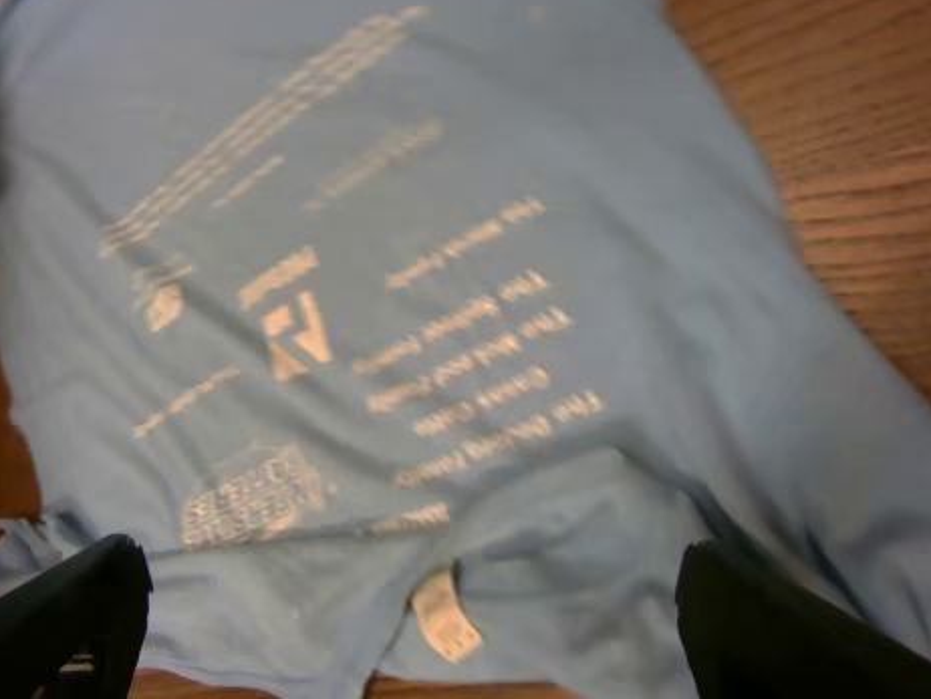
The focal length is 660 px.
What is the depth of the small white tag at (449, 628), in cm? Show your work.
Actual size ≈ 4.0 cm
Edge pixels: (427, 579), (463, 660)
Apparent size = √((463 - 427)² + (660 - 579)²) = 89 px
Depth = focal length × actual size / apparent size = 660 × 4.0 / 89 = 29.7 cm
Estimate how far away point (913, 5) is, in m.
0.24
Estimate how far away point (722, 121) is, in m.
0.27
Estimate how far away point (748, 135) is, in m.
0.26
